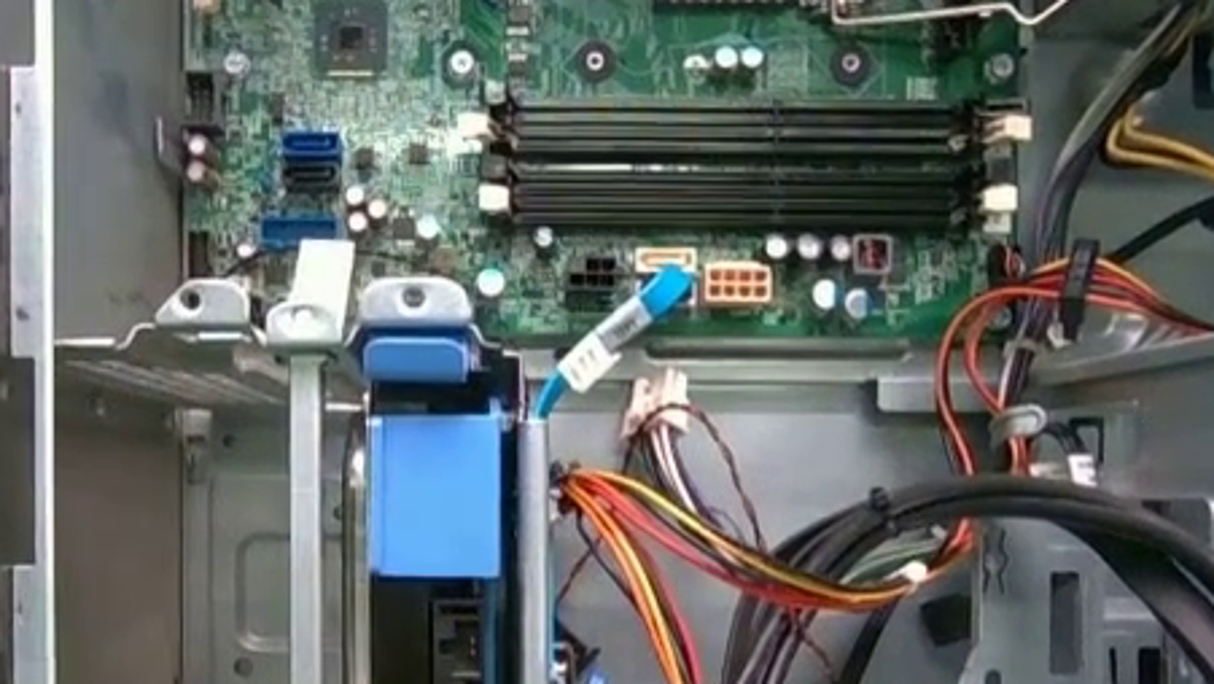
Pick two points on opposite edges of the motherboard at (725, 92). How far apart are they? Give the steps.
True size ≈ 24.1 cm
Edge pixels: (189, 92), (1016, 92)
Apparent size = 1016 − 189 = 827 px
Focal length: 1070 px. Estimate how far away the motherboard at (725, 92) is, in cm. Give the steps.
Depth = focal length × true size ÷ apparent size = 1070 × 24.1 ÷ 827 = 31.2 cm
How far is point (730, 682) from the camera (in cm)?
26.8
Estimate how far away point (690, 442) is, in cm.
32.3
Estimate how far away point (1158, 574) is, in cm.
22.2
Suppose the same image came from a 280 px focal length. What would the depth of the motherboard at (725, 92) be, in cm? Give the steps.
Depth = focal length × true size ÷ apparent size = 280 × 24.1 ÷ 827 = 8.2 cm
